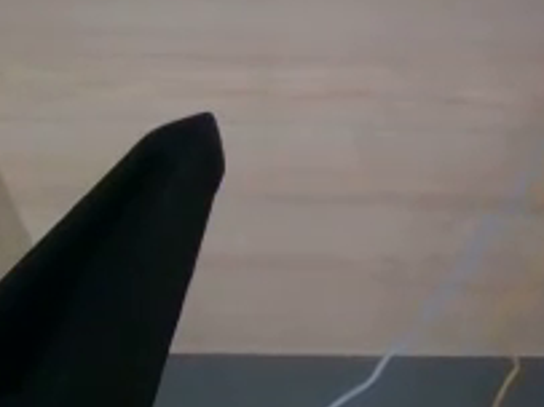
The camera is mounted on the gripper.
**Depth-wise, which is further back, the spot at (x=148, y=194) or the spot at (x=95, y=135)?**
spot at (x=95, y=135)

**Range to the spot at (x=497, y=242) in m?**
1.068

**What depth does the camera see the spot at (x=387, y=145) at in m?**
0.995

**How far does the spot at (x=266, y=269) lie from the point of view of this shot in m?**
1.167

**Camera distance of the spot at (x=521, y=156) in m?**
0.970

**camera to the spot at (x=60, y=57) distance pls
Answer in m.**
0.991

